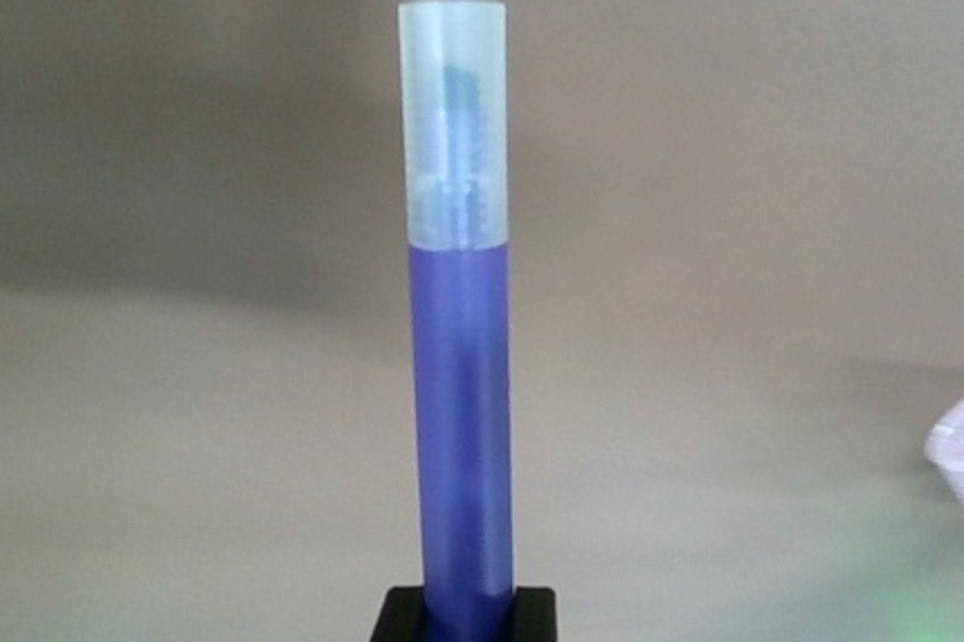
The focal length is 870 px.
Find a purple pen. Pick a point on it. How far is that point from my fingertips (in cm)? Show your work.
Where the fingertips would meet: pixel (467, 637), depth: about 16.4 cm
Purple pen: pixel (452, 39), depth: about 12.1 cm
Ahead = object depth - fingertip depth = 12.1 - 16.4 = -4.3 cm
Right of the fingertips: about 0.1 cm
Down from the fingertips: about -10.0 cm
Total distance = sqrt(ahead^2 + right^2 + down^2) = sqrt((-4.3)^2 + 0.1^2 + (-10.0)^2) = 10.9 cm
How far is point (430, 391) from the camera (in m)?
0.137
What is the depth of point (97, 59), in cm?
18.5
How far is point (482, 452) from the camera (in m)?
0.138
